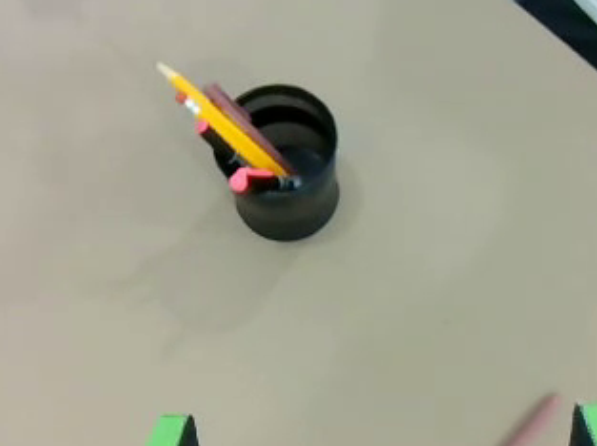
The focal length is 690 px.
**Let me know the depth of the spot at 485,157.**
approximately 54.5 cm

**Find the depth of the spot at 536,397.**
approximately 48.0 cm

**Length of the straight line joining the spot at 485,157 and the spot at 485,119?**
approximately 3.5 cm

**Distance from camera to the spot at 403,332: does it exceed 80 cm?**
no

